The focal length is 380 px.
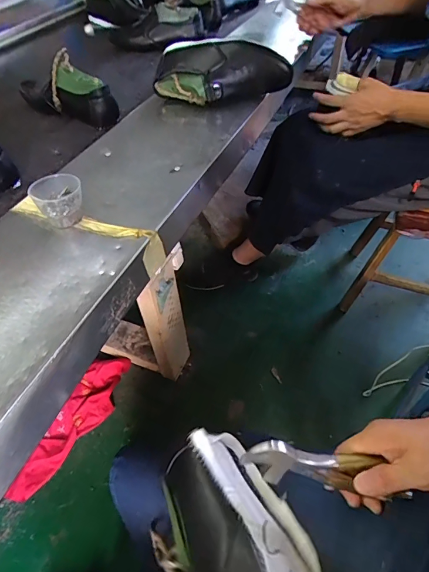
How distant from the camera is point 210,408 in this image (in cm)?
104.8

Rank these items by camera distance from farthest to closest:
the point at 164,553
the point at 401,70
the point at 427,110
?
the point at 401,70
the point at 427,110
the point at 164,553

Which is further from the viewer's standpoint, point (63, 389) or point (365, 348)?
point (365, 348)

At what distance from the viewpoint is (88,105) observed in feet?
2.474

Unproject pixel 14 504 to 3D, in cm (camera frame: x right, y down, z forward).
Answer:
(-48.8, 53.4, 92.5)

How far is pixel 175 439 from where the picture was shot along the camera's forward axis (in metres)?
1.001

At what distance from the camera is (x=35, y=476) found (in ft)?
3.145

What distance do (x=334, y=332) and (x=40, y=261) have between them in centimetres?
96.3

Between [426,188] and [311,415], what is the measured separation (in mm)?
642

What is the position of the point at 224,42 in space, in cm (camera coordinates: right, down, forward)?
(1.8, -44.8, 69.7)

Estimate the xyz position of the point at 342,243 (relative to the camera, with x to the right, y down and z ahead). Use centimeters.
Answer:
(48.6, -16.2, 143.9)

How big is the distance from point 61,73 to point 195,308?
74.8 cm

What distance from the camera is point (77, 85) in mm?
737

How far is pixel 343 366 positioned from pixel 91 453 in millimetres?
755

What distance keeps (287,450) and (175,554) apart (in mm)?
186

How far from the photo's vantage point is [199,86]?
28.15 inches

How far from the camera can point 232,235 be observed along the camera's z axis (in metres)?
1.372

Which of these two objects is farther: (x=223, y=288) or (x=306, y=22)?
(x=223, y=288)

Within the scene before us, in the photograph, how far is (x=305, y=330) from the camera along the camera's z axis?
3.976 feet

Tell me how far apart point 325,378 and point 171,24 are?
1090 millimetres

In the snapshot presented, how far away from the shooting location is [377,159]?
84.0cm

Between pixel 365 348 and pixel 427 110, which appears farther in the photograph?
pixel 365 348

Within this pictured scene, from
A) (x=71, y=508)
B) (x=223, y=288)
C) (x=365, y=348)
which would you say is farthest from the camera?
(x=223, y=288)
